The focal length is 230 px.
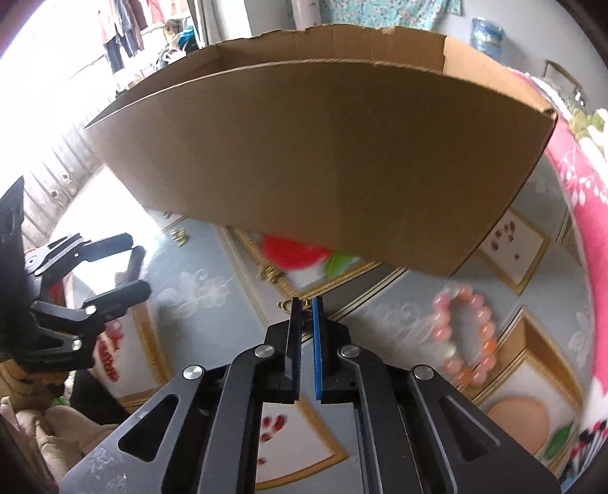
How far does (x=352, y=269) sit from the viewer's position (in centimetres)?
13.7

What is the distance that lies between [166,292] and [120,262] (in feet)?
0.259

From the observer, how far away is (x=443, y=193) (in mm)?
74

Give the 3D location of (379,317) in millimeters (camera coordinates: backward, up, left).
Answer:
(-119, -37, -37)

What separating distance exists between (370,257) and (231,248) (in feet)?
0.304

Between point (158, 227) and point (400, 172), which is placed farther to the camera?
point (158, 227)

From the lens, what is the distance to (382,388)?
0.204 feet

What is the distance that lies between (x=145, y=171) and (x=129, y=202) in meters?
0.125

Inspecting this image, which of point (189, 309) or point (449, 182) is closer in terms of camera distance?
point (449, 182)

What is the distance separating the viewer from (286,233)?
0.467ft

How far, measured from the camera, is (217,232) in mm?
164

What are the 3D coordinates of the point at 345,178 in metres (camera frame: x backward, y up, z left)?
(-0.086, 0.027, -0.013)

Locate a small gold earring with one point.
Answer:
(287, 303)

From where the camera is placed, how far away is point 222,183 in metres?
0.115

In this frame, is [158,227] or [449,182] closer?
[449,182]

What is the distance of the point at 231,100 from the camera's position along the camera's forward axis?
0.066m

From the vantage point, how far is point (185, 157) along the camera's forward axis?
0.339 ft

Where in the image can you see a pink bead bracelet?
(466, 334)

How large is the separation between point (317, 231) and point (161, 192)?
0.128 metres
